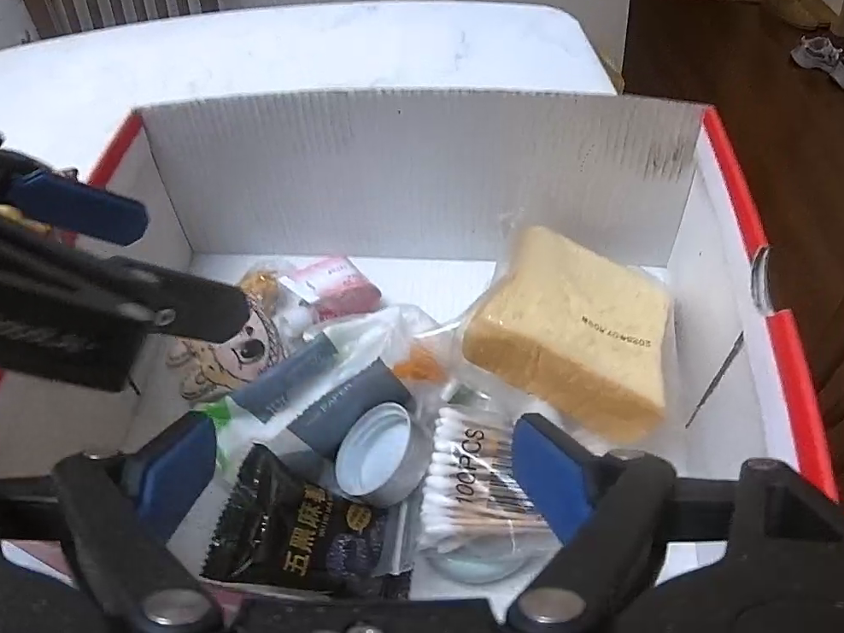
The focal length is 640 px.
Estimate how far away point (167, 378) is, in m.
0.30
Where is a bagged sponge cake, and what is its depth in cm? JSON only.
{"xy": [572, 330], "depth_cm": 22.1}
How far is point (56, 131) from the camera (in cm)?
48.1
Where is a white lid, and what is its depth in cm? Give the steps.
Pixel: (382, 460)
Endpoints: (352, 428), (413, 490)
Apparent size = √((413 − 352)² + (490 − 428)²) = 87 px
Physical size ≈ 3.3 cm
Depth = focal length × physical size / apparent size = 640 × 3.3 / 87 = 24.3 cm
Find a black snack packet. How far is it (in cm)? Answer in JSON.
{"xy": [283, 530], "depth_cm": 20.8}
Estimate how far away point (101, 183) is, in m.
0.26
